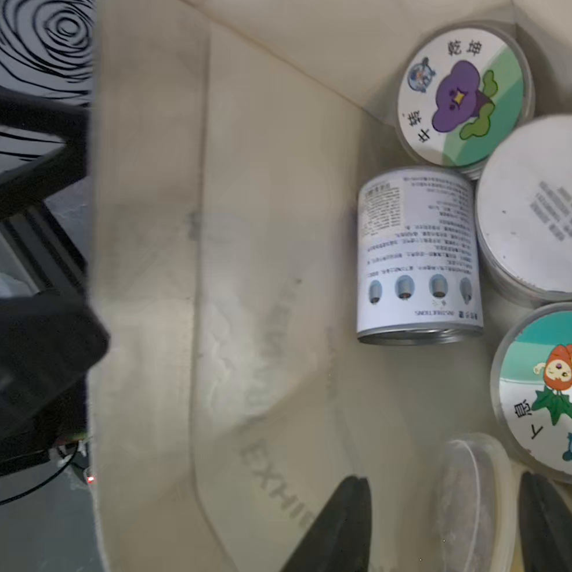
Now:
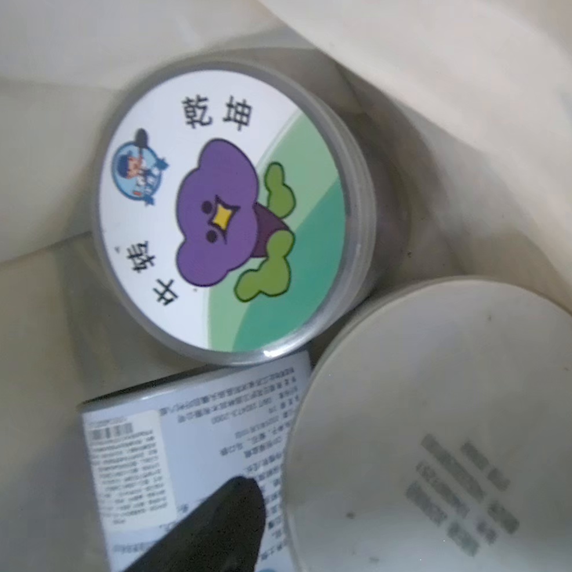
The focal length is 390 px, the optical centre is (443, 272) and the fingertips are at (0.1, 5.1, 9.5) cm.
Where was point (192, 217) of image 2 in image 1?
[444, 98]
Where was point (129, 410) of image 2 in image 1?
[390, 177]
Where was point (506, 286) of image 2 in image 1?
out of view
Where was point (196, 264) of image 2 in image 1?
[441, 121]
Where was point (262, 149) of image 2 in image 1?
[484, 64]
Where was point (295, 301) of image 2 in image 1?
[490, 139]
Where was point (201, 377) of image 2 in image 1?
[426, 167]
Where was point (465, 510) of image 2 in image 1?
[558, 219]
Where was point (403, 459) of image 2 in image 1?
[529, 190]
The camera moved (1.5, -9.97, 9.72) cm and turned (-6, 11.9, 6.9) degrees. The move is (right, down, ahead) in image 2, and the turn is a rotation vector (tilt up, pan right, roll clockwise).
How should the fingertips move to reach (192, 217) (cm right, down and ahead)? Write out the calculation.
Match in image 1: (444, 98)
Lens distortion: small, but non-square pixels can throw off triangulation
Depth by eye ≈ 11.5 cm
Right of the camera = (x − centre x) × depth / focal length = (192 − 443) × 11.5 / 390 = -7.4 cm
Down from the camera = (y − centre y) × depth / focal length = (217 − 272) × 11.5 / 390 = -1.6 cm
From the fingertips = (right, down, depth) − fingertips = (-7.4, -1.6, 11.5) − (0.1, 5.1, 9.5) = (-7.5, -6.7, 2.0) cm
Would closing now pinch that exact spot? no
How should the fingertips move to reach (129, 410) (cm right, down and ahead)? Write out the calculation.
Match in image 1: (390, 177)
Lens distortion: small, but non-square pixels can throw off triangulation
Depth by eye ≈ 10.2 cm
Right of the camera ≈ -8.2 cm
Down from the camera ≈ 3.4 cm
From the fingertips = (right, down, depth) − fingertips = (-8.2, 3.4, 10.2) − (0.1, 5.1, 9.5) = (-8.3, -1.7, 0.7) cm
Would closing now pinch that exact spot? no
